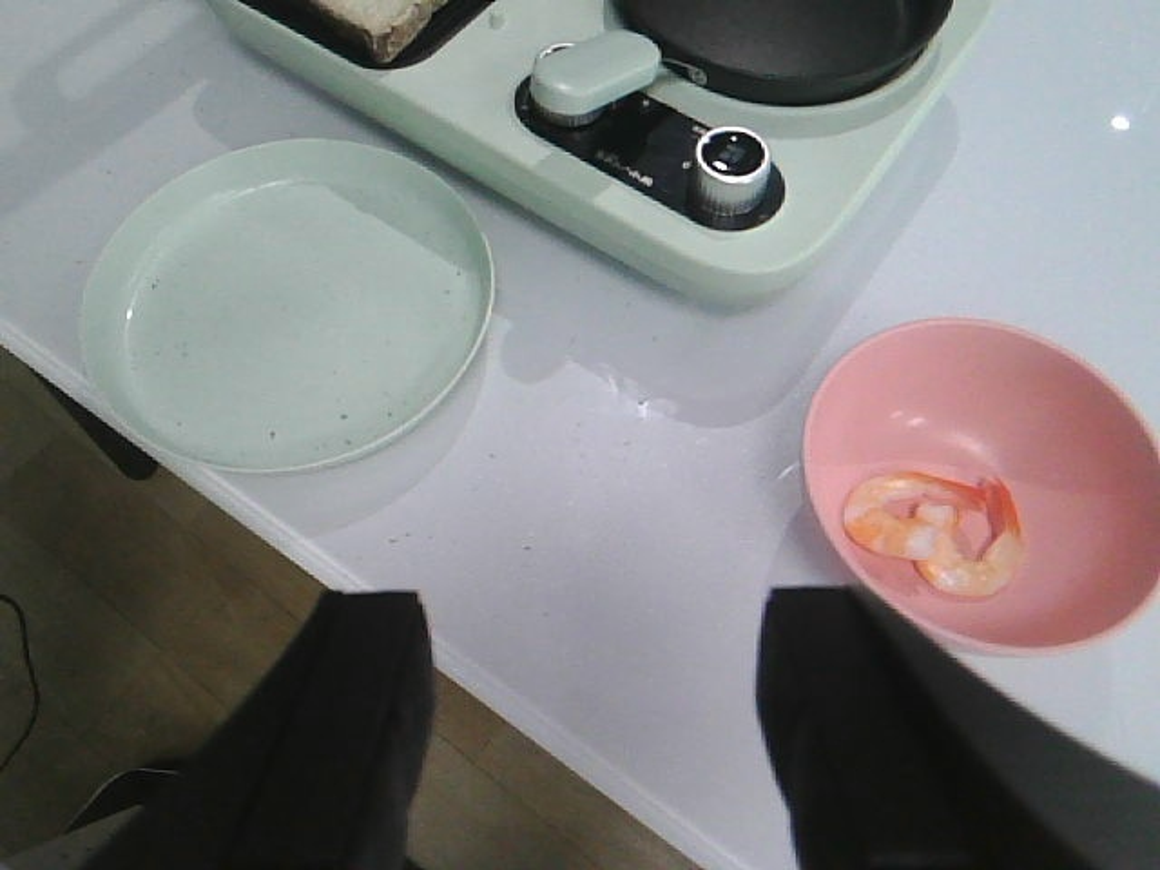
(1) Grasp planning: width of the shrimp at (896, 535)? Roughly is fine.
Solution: 43 mm
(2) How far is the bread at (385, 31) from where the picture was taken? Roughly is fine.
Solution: 409 mm
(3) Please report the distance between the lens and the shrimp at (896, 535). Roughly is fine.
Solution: 358 mm
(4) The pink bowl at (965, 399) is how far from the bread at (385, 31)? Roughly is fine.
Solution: 303 mm
